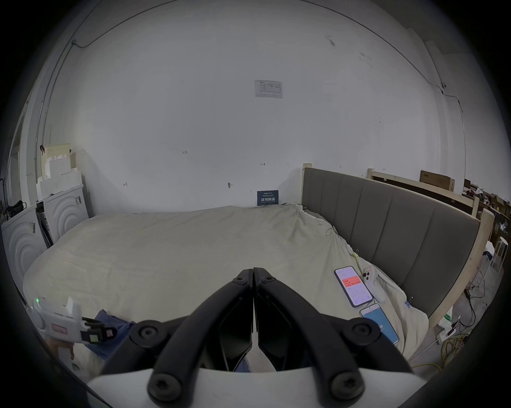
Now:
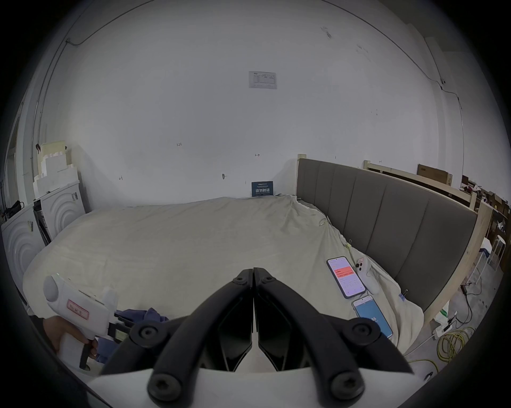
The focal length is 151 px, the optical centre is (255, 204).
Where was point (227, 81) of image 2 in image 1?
[233, 89]
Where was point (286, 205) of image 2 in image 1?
[292, 215]
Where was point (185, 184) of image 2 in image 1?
[190, 192]
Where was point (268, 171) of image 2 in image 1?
[273, 180]
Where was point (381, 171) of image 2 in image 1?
[385, 180]
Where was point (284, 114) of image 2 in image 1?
[289, 123]
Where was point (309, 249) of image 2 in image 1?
[317, 259]
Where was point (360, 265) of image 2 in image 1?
[367, 275]
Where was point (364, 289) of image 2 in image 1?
[371, 298]
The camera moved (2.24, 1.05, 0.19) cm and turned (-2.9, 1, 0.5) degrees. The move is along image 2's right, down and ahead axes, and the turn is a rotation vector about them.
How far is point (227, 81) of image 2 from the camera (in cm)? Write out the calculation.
Match in image 1: (233, 89)
Lens distortion: too large to triangulate
Depth by eye ≈ 90.6 cm
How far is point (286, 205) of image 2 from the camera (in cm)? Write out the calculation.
Match in image 1: (292, 215)
Lens distortion: small
With the camera's turn undone = (292, 215) rotated by (2.9, -1, -0.5) degrees = (289, 207)
Parallax in x = 289 - 286 = 3 px, too small to triangulate
Depth by eye ≈ 94.3 cm
